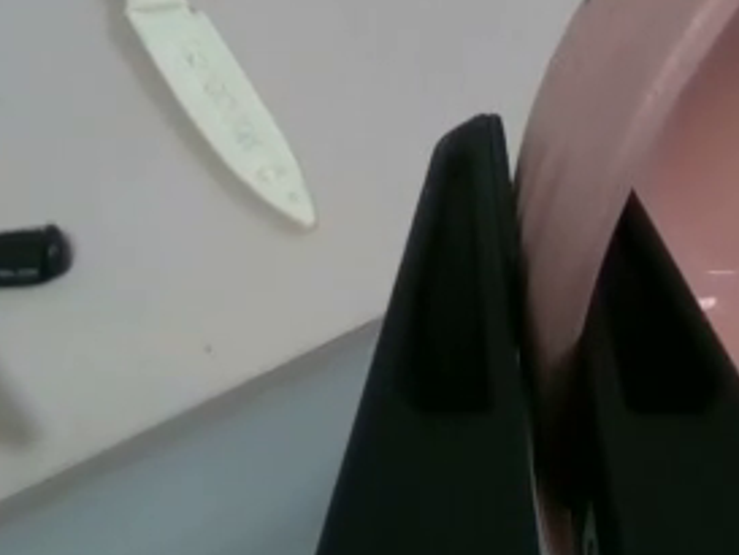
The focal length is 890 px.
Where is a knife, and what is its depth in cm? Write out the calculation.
Position in the image: (177, 31)
Edge pixels: (151, 60), (210, 21)
Apparent span = sqrt((210 - 151)^2 + (60 - 21)^2) = 71 px
Physical span: about 2.7 cm
Depth = focal length * physical span / apparent span = 890 * 2.7 / 71 = 33.8 cm
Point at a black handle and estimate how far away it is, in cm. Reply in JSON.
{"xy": [14, 258], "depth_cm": 27.0}
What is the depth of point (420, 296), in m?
0.089
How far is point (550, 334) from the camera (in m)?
0.086
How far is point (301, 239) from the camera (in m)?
0.300
